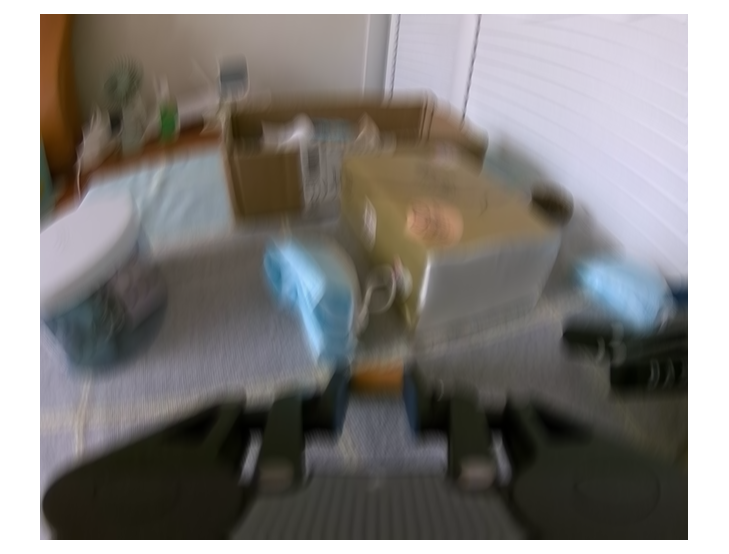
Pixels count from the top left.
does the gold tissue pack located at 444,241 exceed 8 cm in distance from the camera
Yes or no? yes
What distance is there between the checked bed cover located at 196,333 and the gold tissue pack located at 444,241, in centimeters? 14.8 cm
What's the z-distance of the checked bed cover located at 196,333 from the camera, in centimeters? 18.4 cm
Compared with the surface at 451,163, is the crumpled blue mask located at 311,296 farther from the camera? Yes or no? no
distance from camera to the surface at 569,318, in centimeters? 20.2 cm
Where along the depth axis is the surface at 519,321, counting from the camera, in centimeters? 19.9 cm
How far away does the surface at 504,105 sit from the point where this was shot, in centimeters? 41.7 cm
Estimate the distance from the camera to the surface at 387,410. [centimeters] 15.4 cm
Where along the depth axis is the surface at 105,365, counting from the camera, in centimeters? 15.8 cm
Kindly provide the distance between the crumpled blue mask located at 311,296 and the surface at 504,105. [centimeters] 42.9 cm
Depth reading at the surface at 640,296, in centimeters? 17.2 cm
